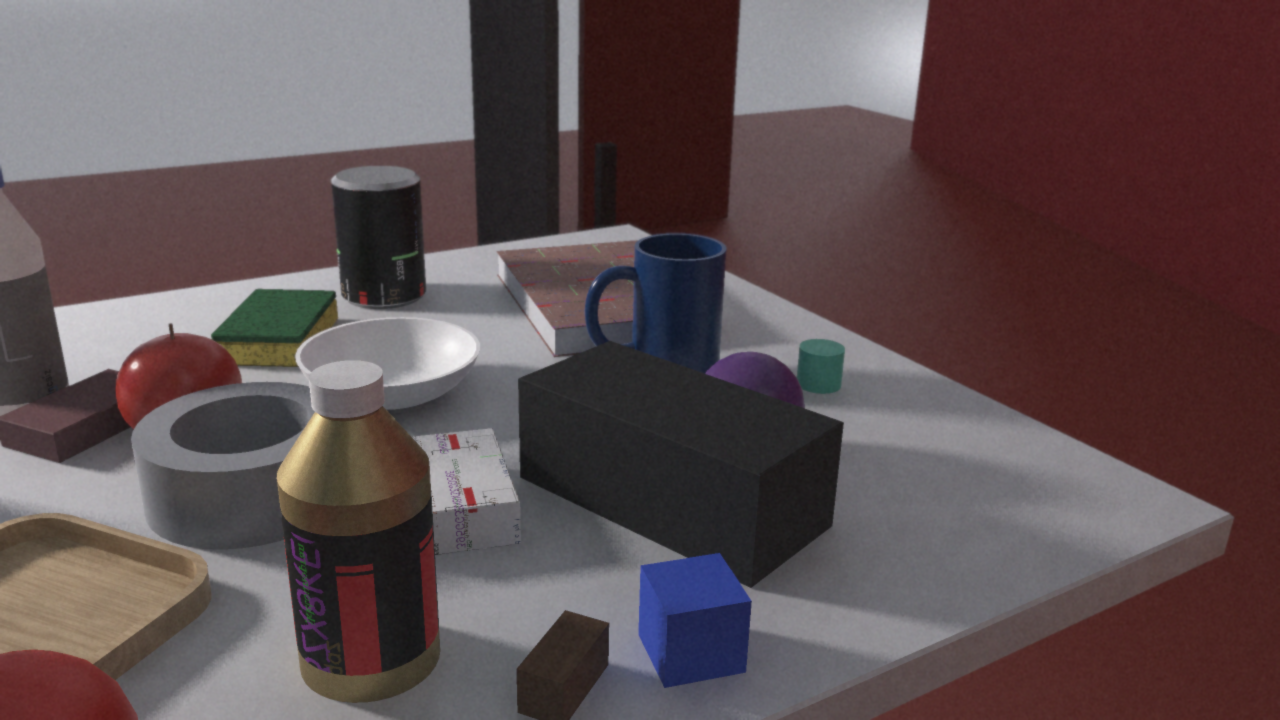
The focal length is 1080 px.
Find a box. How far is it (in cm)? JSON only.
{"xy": [681, 456], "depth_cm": 57.0}
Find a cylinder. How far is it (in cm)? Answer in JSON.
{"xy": [820, 365], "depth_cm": 78.5}
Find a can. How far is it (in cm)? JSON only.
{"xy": [379, 236], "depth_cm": 90.3}
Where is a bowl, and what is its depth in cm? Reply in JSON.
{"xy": [398, 355], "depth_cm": 81.4}
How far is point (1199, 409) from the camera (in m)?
2.706
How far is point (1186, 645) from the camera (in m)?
1.830
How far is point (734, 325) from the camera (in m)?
0.918
